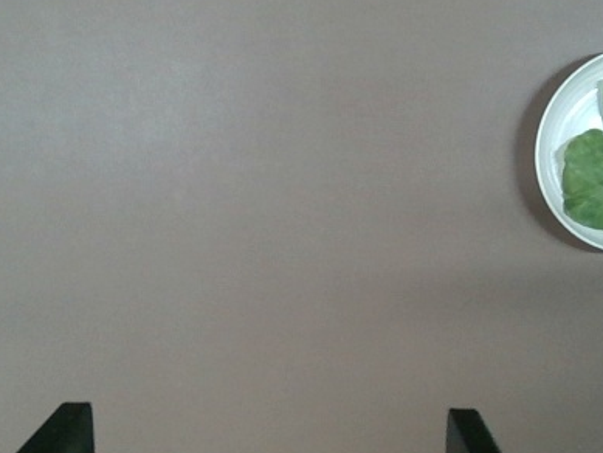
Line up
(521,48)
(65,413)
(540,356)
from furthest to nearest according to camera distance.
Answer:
1. (540,356)
2. (521,48)
3. (65,413)

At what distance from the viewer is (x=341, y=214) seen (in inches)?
23.81

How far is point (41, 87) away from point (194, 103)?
15.6cm

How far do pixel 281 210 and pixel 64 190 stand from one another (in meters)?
0.223

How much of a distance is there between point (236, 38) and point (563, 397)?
0.495 metres

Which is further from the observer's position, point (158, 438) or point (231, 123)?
point (158, 438)

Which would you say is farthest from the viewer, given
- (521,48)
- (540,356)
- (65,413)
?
(540,356)

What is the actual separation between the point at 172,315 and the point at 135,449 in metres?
0.155

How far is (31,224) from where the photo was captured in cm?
62.0

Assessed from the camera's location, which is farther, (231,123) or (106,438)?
(106,438)

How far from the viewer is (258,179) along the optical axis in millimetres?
603

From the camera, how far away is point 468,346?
0.618 meters

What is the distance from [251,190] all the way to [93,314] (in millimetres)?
212

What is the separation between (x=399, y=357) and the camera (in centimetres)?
62.3

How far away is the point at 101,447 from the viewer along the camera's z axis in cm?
65.2

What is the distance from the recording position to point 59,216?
24.31 inches

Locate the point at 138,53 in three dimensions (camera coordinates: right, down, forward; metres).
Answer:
(-0.161, -0.171, 0.590)

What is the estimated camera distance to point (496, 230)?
0.601 m

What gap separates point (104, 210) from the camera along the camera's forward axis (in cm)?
61.5

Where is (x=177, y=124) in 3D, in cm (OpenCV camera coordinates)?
(-12.4, -10.2, 59.9)

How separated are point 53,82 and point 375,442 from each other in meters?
0.496

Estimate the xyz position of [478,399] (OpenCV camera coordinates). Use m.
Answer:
(0.184, 0.179, 0.626)

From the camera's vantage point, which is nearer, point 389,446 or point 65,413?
point 65,413
